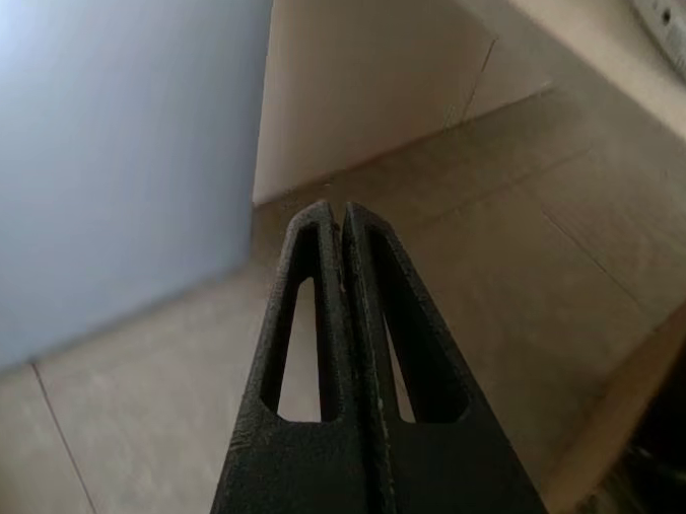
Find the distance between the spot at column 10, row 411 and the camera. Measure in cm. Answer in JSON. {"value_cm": 114}
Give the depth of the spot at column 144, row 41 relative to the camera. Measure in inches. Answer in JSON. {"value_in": 32}
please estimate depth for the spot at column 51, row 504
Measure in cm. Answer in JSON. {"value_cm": 106}
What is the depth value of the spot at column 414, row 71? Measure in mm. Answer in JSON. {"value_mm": 1362}
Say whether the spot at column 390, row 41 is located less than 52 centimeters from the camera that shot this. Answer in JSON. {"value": false}
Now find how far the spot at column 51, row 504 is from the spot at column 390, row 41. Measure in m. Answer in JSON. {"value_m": 1.01}
